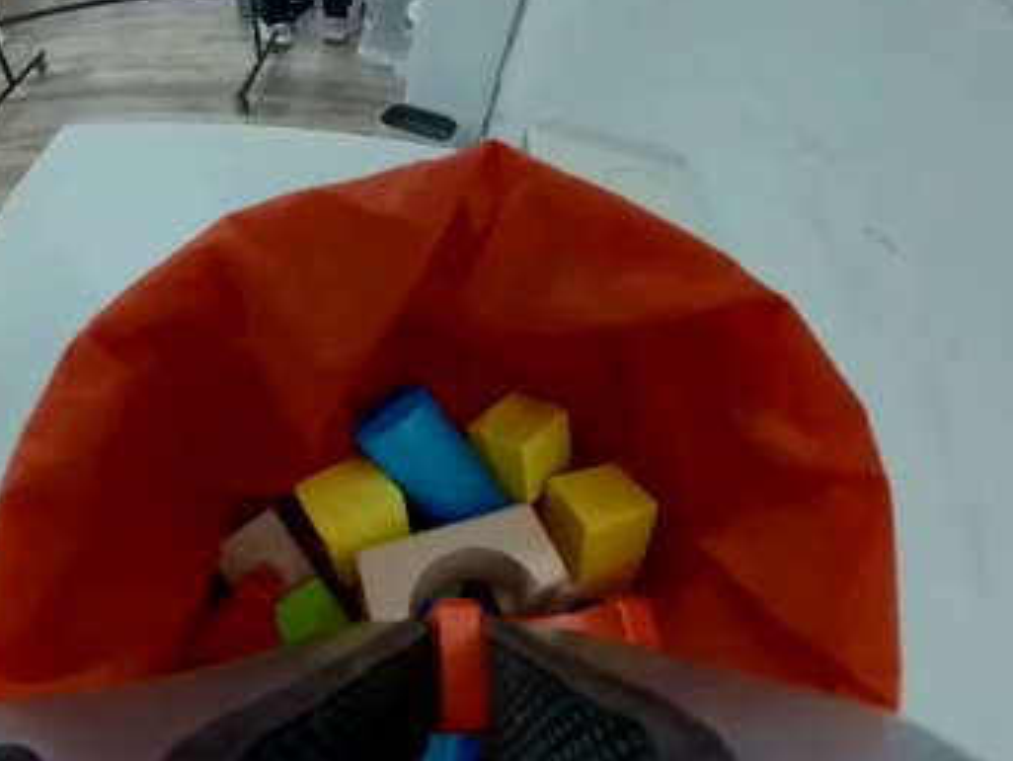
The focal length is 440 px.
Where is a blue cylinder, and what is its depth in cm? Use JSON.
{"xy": [433, 448], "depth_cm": 14.9}
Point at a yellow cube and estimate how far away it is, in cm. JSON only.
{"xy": [596, 525], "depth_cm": 14.5}
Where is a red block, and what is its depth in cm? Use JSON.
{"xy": [460, 676], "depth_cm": 10.3}
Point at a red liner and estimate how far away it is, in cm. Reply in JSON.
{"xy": [756, 392], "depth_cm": 9.4}
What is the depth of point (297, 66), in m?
1.542
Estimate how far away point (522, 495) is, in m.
0.168
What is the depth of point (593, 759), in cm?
6.0
